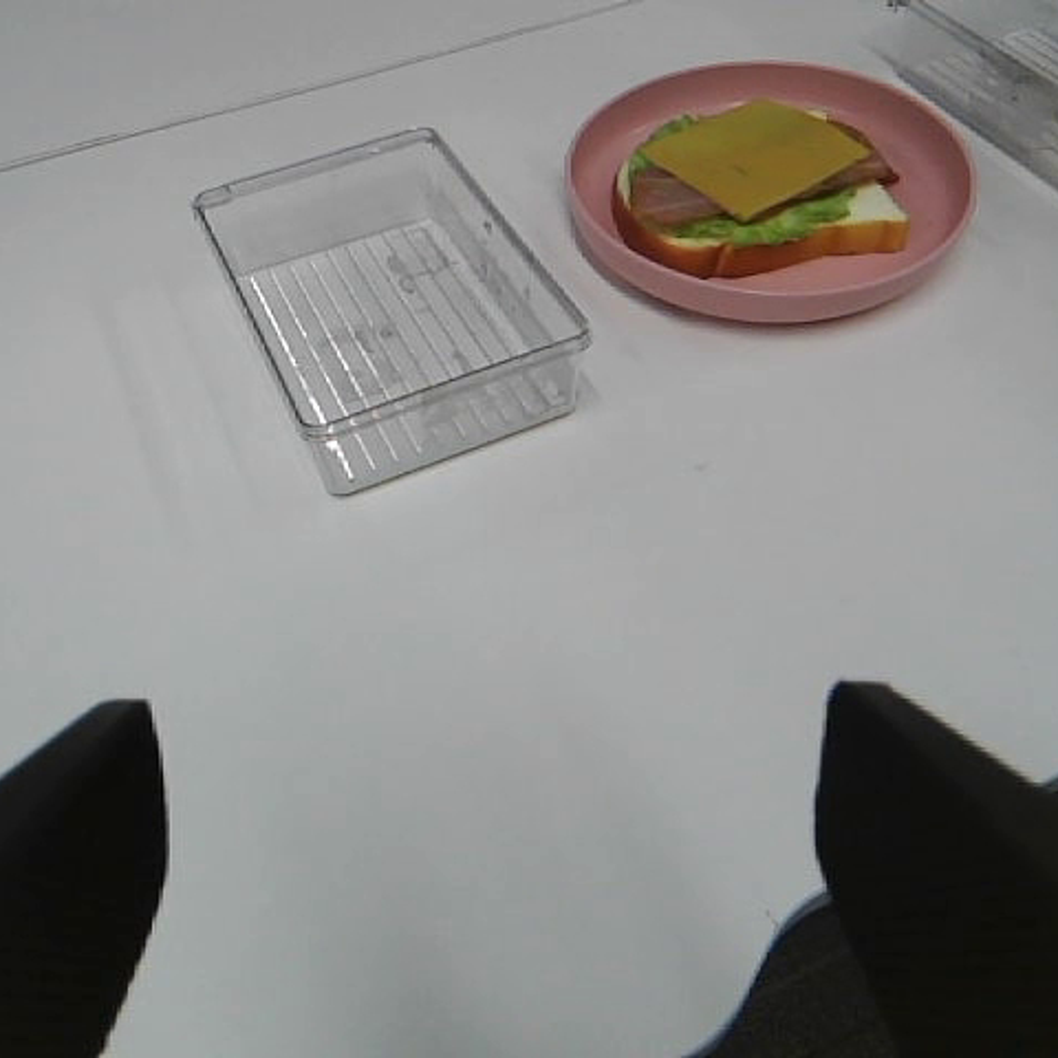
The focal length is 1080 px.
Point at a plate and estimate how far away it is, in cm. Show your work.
Location: (827, 287)
Opposite edges: (567, 191), (975, 191)
Size in pixels = 975 - 567 = 408 px
True size: about 20.5 cm
Distance from the camera = focal length * true size / size in pixels = 1080 * 20.5 / 408 = 54.3 cm
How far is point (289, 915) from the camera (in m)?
0.36
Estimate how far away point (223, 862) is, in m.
0.37
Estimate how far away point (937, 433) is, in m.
0.48
